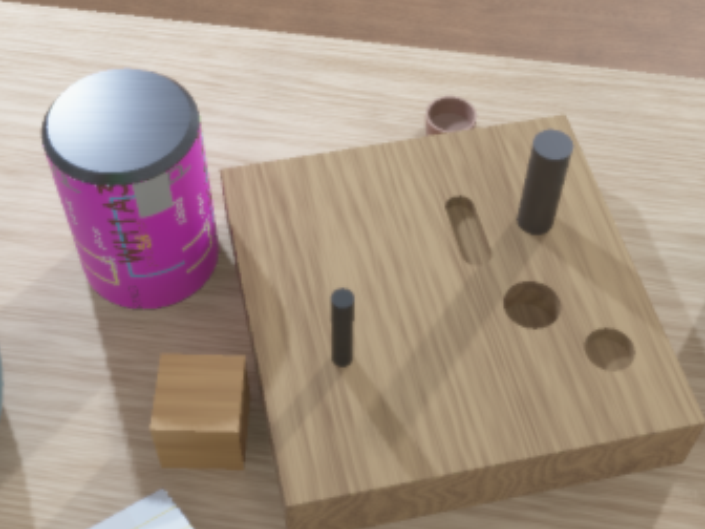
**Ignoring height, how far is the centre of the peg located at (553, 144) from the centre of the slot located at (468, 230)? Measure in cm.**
3.5cm

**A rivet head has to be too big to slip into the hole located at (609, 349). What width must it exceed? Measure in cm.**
2.4cm

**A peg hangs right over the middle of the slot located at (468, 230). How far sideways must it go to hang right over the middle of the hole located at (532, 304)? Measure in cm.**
5.4cm

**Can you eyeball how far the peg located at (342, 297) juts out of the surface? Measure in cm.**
5.0cm

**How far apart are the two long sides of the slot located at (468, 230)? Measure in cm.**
1.6cm

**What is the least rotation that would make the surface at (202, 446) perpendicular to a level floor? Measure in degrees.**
0 degrees

